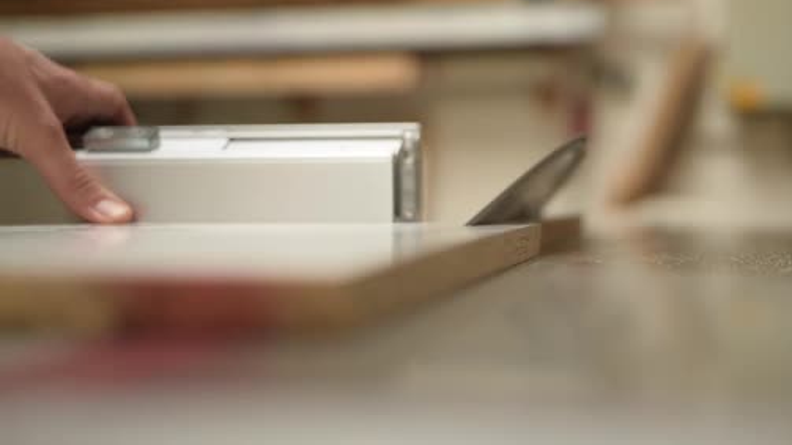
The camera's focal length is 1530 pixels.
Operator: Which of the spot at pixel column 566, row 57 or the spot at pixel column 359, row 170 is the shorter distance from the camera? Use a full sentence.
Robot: The spot at pixel column 566, row 57 and the spot at pixel column 359, row 170 differ in depth, and the closer of them is the spot at pixel column 359, row 170.
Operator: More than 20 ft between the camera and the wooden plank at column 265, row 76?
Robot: no
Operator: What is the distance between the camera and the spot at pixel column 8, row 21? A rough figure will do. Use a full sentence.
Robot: Looking through the camera, the spot at pixel column 8, row 21 is about 7 ft away.
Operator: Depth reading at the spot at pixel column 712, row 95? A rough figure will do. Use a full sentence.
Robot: The photo places the spot at pixel column 712, row 95 at a depth of 7 ft.
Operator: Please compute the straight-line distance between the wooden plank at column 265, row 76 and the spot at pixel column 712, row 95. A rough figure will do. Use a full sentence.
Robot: The direct distance between the wooden plank at column 265, row 76 and the spot at pixel column 712, row 95 works out to 2 ft.
